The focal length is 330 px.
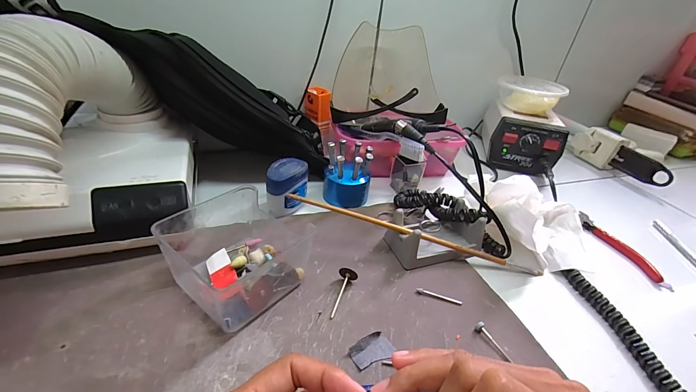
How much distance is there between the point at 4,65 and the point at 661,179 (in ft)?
2.50

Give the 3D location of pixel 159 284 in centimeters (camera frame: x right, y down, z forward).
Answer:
(-16.4, 7.7, 28.8)

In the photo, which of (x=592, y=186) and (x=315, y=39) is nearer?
(x=315, y=39)

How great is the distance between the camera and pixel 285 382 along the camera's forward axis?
0.17 m

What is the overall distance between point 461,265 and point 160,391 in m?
0.28

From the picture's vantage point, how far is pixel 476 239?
36.1 centimetres

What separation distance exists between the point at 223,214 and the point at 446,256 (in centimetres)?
22.9

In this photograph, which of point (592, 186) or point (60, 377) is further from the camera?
point (592, 186)

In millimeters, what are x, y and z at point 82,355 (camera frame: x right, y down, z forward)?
(-186, 112, 232)

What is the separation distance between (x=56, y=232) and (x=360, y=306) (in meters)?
0.26

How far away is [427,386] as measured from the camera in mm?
170

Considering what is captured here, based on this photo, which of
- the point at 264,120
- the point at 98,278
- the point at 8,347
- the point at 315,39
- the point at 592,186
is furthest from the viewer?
the point at 592,186

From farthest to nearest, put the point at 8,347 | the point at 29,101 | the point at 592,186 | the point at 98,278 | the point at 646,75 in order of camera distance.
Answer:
the point at 646,75
the point at 592,186
the point at 98,278
the point at 8,347
the point at 29,101

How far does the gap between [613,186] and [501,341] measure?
438 millimetres

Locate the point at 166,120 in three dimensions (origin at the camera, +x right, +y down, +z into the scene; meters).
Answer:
(-0.213, -0.088, 0.388)

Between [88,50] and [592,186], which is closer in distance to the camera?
[88,50]

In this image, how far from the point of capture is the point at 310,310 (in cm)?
28.1

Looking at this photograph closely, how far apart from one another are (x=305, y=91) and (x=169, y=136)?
0.636 feet

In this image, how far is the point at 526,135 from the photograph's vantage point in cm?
50.7

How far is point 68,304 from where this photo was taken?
0.26m

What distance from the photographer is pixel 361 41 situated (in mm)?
455

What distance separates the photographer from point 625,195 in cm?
53.4

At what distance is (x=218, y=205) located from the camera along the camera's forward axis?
30.7cm
